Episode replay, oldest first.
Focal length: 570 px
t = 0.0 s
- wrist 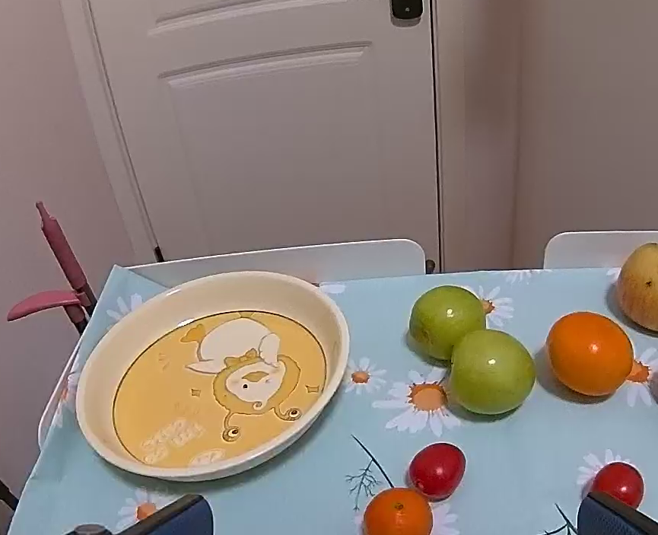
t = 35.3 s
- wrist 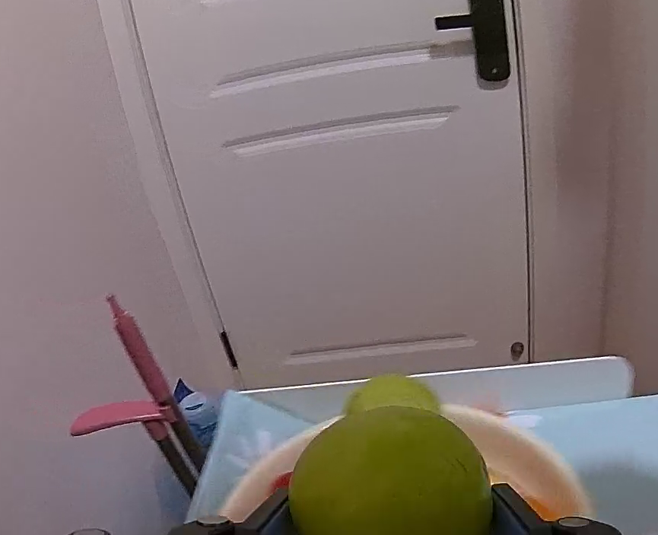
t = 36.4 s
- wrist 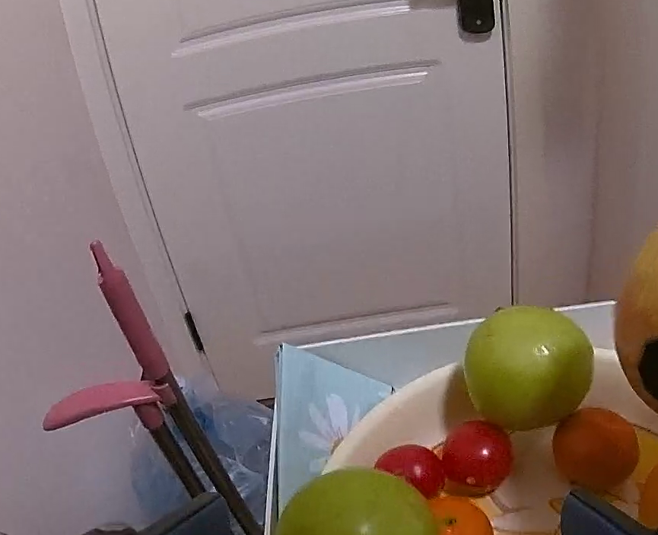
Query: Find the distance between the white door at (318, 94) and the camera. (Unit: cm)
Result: 108.0 cm
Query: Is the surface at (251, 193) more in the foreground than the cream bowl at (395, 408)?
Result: no
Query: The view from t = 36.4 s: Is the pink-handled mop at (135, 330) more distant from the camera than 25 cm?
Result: yes
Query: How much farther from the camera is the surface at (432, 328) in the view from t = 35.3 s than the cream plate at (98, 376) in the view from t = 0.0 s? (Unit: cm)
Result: 96.8 cm
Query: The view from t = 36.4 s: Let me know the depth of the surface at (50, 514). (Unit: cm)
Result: 70.5 cm
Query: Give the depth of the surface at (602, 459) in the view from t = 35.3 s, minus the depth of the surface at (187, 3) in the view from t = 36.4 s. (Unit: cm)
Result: -68.2 cm
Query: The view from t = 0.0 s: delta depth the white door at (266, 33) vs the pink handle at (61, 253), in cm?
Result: 60.4 cm
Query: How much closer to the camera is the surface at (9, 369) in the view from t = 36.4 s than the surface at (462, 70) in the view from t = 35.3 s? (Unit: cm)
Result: 37.6 cm
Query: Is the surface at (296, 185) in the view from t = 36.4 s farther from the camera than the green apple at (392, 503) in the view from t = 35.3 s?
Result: yes
